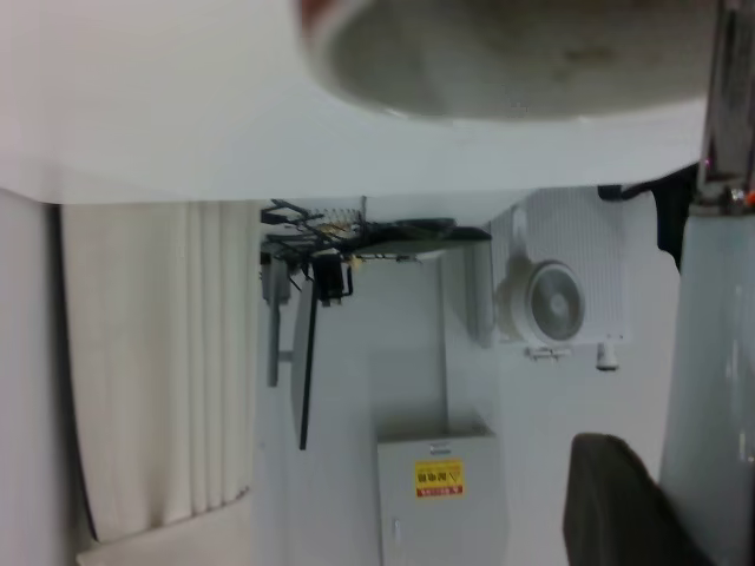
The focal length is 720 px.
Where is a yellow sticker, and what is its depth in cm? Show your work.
Pixel: (439, 478)
Edges: (415, 479), (462, 477)
Size in pixels = sqrt((462 - 415)**2 + (479 - 477)**2) = 47 px
Actual size ~ 15.8 cm
Depth = focal length * actual size / size in pixels = 720 * 15.8 / 47 = 242.0 cm
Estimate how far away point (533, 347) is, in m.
2.307
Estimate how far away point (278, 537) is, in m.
2.250
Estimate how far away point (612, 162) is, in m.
0.613
